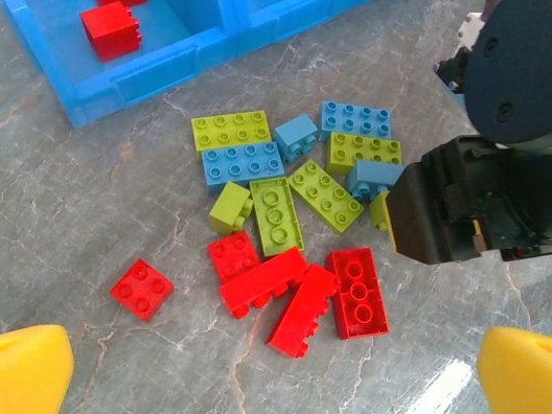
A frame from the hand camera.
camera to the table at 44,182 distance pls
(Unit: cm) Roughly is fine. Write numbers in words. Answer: Thirty-two centimetres.
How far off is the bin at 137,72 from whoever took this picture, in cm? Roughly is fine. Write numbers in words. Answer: Thirty-one centimetres.
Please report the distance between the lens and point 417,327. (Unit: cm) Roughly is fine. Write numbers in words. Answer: Thirty-two centimetres.
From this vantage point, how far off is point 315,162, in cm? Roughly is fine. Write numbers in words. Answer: Thirty-seven centimetres.
